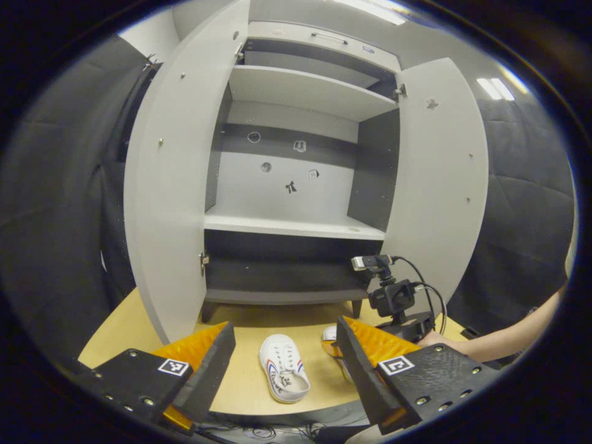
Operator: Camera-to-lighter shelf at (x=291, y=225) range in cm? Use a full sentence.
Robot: The lighter shelf at (x=291, y=225) sits 44.7 centimetres from the camera.
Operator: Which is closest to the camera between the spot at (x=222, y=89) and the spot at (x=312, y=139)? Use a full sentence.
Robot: Looking at the spot at (x=222, y=89) and the spot at (x=312, y=139), the camera sits closer to the spot at (x=222, y=89).
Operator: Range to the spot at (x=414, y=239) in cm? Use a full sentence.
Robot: From the viewpoint of this photo, the spot at (x=414, y=239) is 40.3 centimetres away.
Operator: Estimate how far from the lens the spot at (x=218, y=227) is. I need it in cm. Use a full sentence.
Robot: The depth of the spot at (x=218, y=227) is 38.7 centimetres.
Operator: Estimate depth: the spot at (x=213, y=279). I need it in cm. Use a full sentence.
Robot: The range from the camera to the spot at (x=213, y=279) is 49.1 centimetres.
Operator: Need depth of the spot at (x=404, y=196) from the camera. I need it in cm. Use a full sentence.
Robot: Along the camera's viewing axis, the spot at (x=404, y=196) is 43.3 centimetres out.
